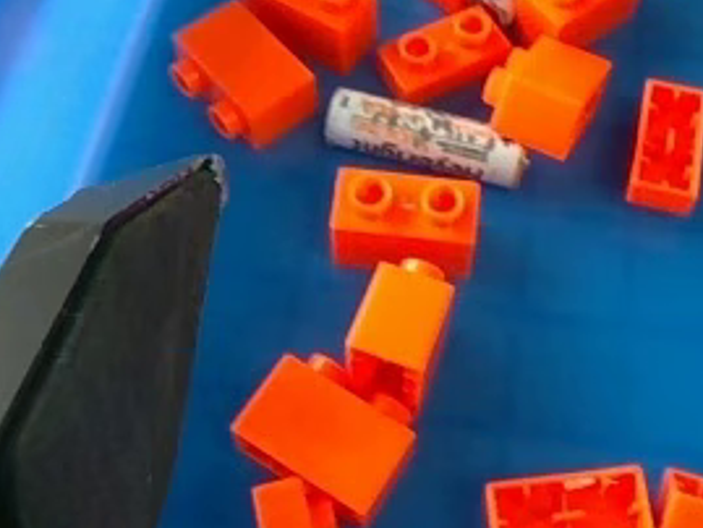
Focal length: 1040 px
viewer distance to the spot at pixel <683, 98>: 22.5 cm.
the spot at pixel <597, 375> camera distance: 21.1 cm.
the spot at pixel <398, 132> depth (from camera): 22.5 cm.
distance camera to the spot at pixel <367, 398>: 20.3 cm.
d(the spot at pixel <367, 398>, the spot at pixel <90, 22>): 10.1 cm.
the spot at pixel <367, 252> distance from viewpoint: 21.8 cm.
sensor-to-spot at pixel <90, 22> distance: 22.8 cm.
